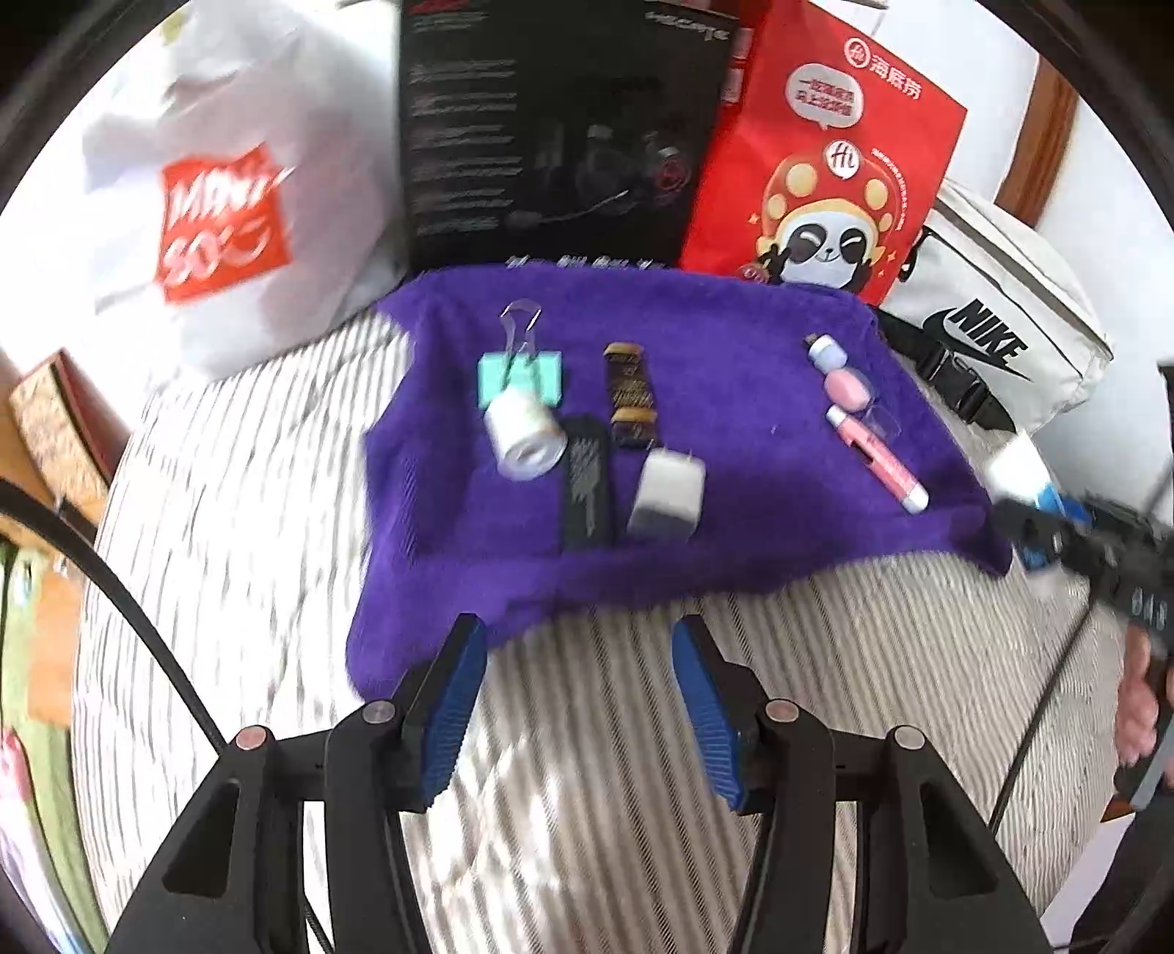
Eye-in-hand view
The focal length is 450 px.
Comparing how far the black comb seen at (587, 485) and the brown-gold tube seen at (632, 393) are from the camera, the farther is the brown-gold tube.
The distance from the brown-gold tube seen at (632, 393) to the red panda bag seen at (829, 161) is 25.6 cm.
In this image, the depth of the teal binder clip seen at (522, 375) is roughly 22.4 cm.
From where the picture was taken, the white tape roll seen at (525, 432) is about 18.9 cm away.
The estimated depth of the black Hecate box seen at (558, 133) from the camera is 21.0 cm.
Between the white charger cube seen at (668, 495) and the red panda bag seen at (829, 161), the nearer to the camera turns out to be the white charger cube.
